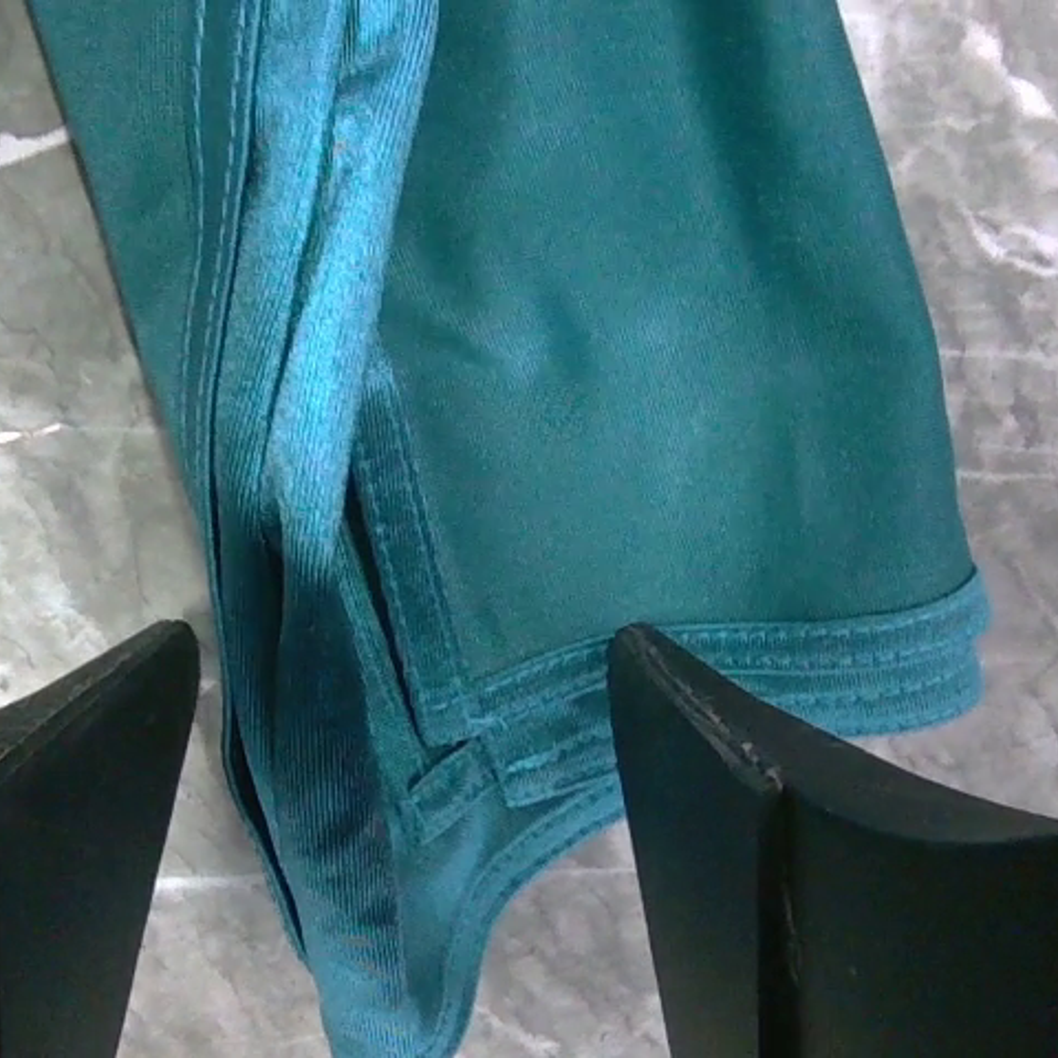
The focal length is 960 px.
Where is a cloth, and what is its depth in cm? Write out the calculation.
Position in the image: (521, 285)
Endpoints: (202, 537), (935, 350)
Size in the image = sqrt((935 - 202)^2 + (537 - 350)^2) = 756 px
True size: about 11.4 cm
Distance = focal length * true size / size in the image = 960 * 11.4 / 756 = 14.5 cm
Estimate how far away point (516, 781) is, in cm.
15.7
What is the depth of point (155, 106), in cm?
13.0
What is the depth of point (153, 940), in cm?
16.8
